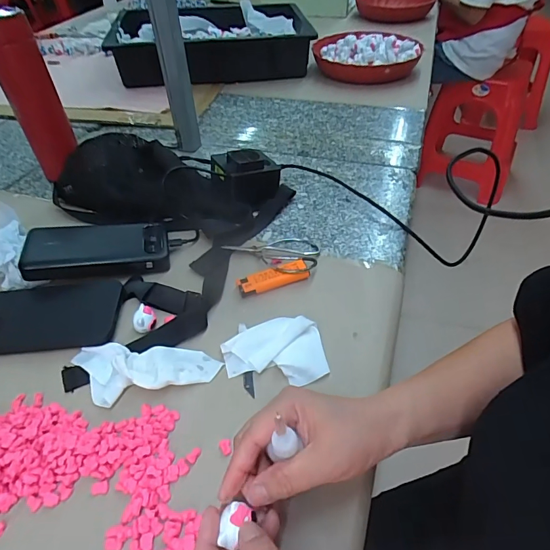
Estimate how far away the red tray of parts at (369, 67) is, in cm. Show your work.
Edge pixels: (311, 50), (423, 50)
Actual span ≈ 25.3 cm
Span in pixels = 423 - 311 = 112 px
Focal length ≈ 400 px
Distance from the camera = focal length · actual span / span in pixels = 400 · 25.3 / 112 = 90.4 cm
